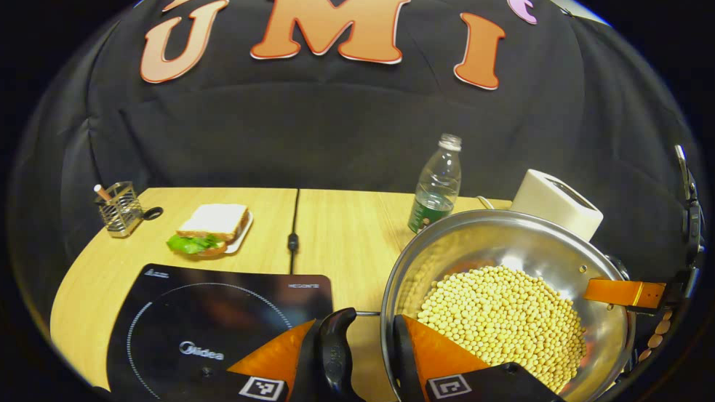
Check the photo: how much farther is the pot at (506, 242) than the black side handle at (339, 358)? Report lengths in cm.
The gap is 14.3 cm.

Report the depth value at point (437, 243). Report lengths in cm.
Roughly 20.2 cm.

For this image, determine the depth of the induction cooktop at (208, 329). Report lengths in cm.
About 16.7 cm.

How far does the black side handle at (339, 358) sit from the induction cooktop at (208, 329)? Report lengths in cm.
Around 18.0 cm.

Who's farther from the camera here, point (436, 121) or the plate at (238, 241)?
Point (436, 121) is farther.

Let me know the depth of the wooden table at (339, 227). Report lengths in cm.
About 44.3 cm from the camera.

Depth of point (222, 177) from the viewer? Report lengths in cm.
Looks like 57.0 cm.

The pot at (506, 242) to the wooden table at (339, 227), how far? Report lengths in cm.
30.0 cm

